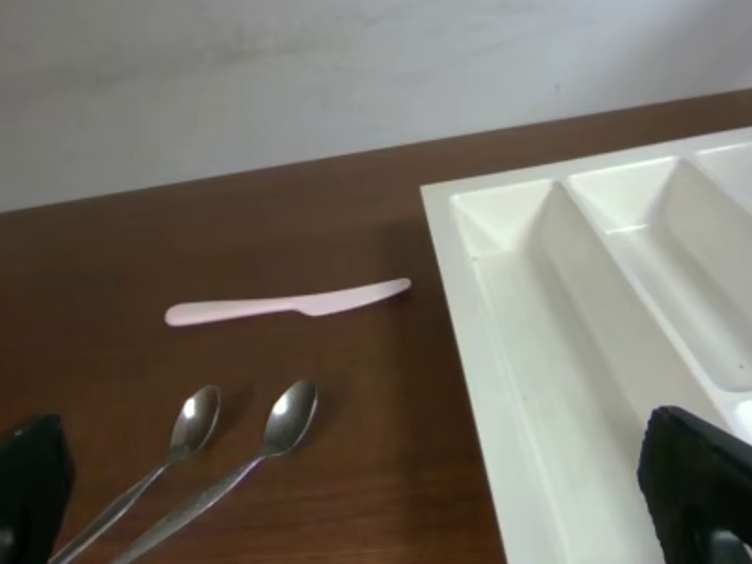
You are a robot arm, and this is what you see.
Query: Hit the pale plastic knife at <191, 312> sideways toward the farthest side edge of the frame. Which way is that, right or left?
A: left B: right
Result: B
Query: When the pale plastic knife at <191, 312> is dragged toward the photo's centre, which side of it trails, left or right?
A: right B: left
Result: B
